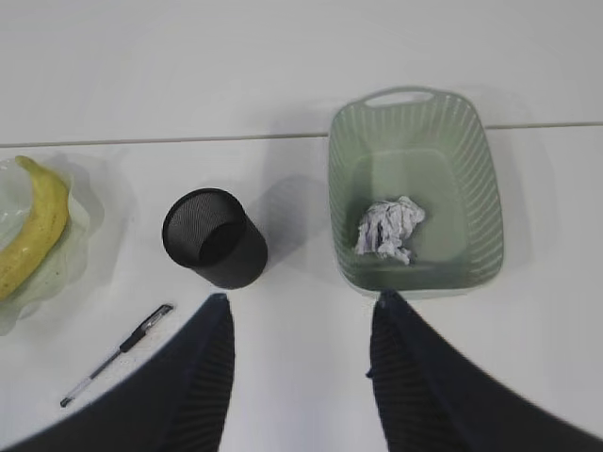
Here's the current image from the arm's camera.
I'm aiming for the waste paper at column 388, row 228: left or right from here? -> That's right.
I'm aiming for the basket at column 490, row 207: left or right from here? -> That's right.
How far ahead of your fingertips is the waste paper, counting only the way the gripper faces? -> It's 0.324 meters.
Robot, how far forward along the tool axis is the basket from your fingertips? -> The basket is 0.299 meters ahead.
